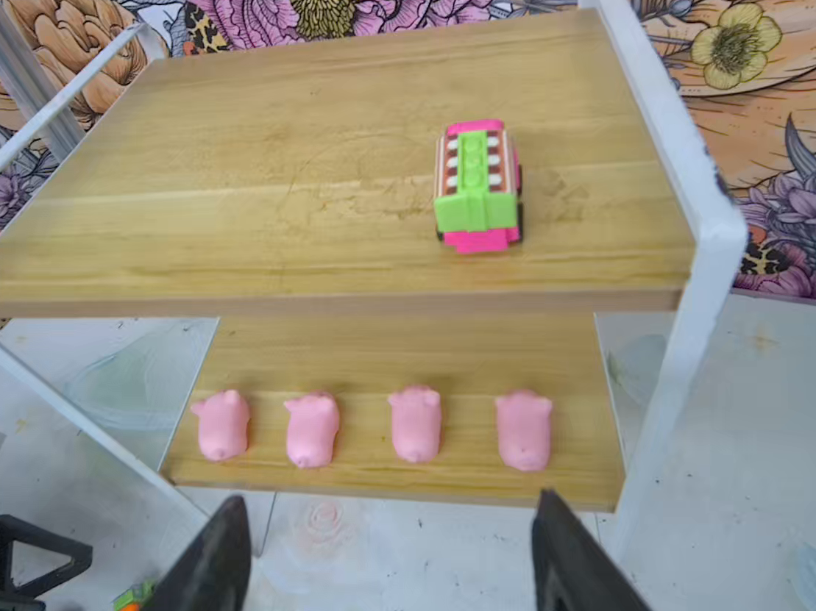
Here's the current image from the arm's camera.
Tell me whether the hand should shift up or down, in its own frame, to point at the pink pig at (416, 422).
Down.
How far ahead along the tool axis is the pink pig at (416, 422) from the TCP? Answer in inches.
6.0 in.
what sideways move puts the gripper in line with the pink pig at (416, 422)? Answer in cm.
Right 1.8 cm.
